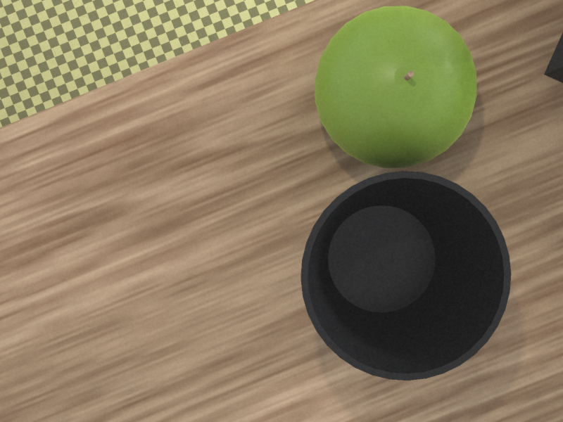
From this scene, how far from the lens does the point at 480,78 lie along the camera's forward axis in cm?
40.0

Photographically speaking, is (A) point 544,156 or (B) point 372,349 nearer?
(B) point 372,349

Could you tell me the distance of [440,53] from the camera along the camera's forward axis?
13.07 inches

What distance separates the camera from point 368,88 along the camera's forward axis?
0.332m

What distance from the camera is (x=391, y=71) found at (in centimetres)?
32.9

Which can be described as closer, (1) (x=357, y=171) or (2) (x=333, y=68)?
(2) (x=333, y=68)

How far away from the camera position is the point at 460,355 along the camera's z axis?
323mm

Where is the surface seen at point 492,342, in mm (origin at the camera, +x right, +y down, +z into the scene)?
(113, 71, 404)

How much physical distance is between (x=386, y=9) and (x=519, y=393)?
0.704 feet

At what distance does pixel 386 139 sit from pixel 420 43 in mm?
44

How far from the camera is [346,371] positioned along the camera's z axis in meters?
0.404

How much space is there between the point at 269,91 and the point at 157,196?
0.082m

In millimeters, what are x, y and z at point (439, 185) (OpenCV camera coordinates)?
(67, -11, 322)

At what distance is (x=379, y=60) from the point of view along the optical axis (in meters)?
0.330

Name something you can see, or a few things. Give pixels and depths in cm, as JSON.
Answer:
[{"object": "cup", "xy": [405, 276], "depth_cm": 39.9}]

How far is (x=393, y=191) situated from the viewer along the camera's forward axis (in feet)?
1.162

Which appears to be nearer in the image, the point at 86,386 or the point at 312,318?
the point at 312,318

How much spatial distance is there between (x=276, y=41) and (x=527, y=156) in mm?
147
